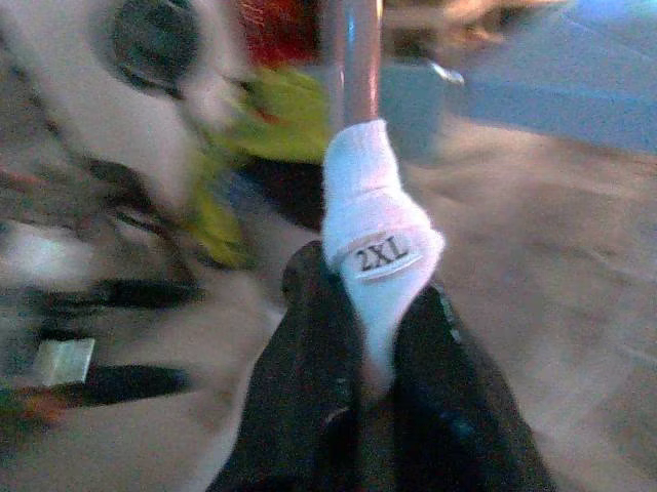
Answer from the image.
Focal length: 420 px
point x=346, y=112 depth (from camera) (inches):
4
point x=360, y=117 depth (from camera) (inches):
3
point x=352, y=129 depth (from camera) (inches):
3
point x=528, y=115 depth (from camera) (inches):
13
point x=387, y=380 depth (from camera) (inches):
3
